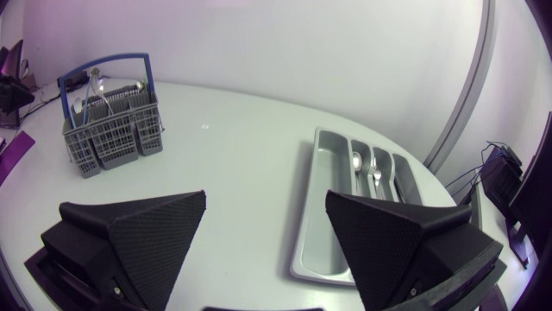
Out of the surface at (164, 22) and the tray at pixel (323, 233), closest to the camera is the tray at pixel (323, 233).
Ranking the surface at (210, 148) and the basket at pixel (113, 130) by depth, the farther comes out as the surface at (210, 148).
The surface at (343, 161) has a depth from the camera of 0.433 m.
